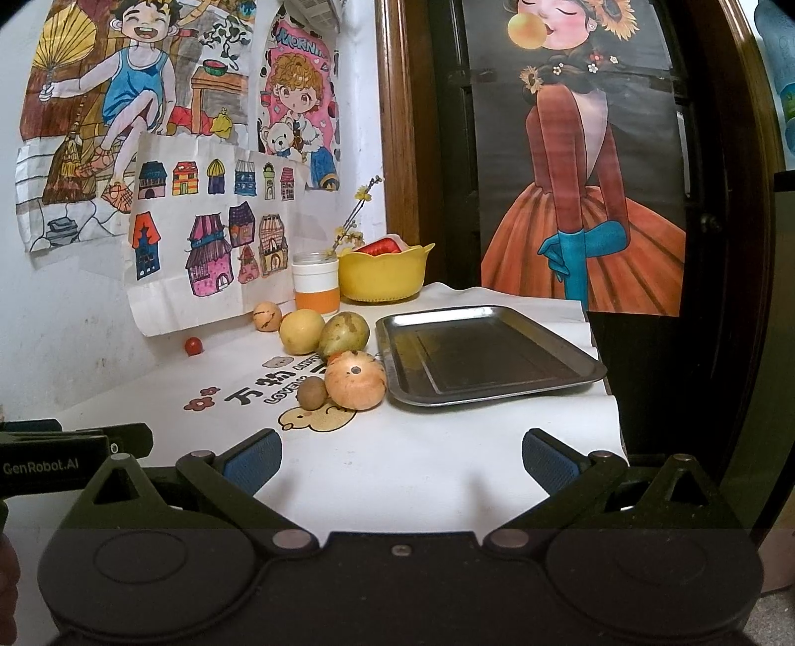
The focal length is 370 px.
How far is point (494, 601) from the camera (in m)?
0.042
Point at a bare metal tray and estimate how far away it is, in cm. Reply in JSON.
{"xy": [497, 318], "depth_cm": 55.6}
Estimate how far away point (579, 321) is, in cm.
54.7
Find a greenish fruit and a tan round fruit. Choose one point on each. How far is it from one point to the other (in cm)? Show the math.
Greenish fruit: at (344, 334), depth ≈ 40.3 cm
Tan round fruit: at (356, 379), depth ≈ 29.3 cm
Difference in the image plane ≈ 4.6 cm
Depth difference = 40.3 − 29.3 = 11.0 cm
Distance = √(difference in the image plane² + depth difference²) = √(4.6² + 11.0²) = 11.9 cm
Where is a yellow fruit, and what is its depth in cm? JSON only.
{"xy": [302, 332], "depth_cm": 43.4}
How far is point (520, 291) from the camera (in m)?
1.003
